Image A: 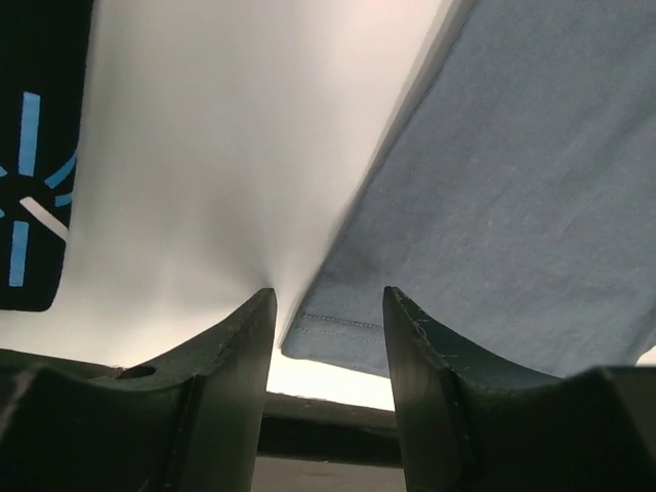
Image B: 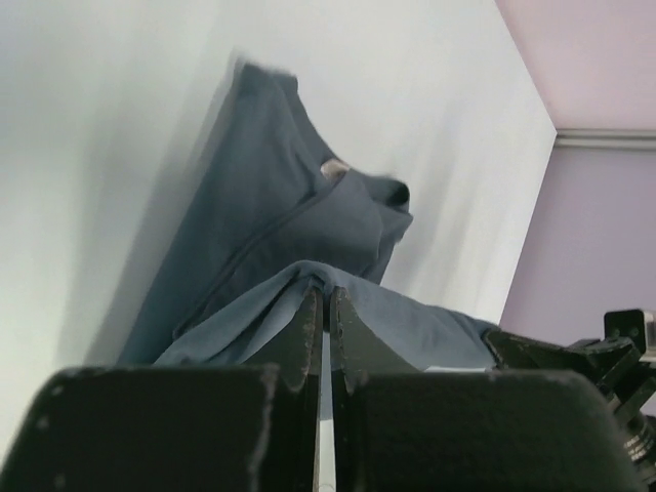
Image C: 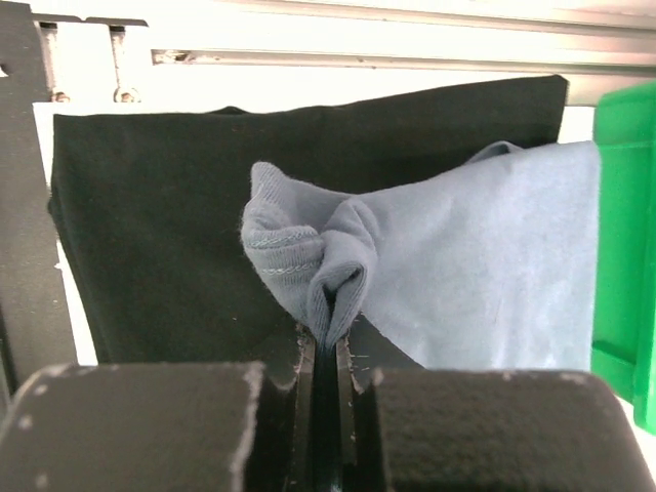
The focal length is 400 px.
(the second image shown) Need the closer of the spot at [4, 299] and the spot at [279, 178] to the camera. the spot at [4, 299]
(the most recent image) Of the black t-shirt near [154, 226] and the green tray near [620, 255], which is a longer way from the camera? the green tray
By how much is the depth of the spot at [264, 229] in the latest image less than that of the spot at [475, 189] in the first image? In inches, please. 1.4 inches
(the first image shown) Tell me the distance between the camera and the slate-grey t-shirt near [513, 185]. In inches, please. ~6.1 inches
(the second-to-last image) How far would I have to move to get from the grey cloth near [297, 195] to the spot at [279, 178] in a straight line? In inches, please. ~0.9 inches
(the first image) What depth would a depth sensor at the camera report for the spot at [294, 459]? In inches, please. ~7.7 inches
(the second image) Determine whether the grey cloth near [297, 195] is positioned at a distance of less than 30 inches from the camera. yes
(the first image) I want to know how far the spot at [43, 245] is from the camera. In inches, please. ~4.6 inches
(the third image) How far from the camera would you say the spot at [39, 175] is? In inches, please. ~7.4 inches
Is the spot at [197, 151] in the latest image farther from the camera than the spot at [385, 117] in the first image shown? yes
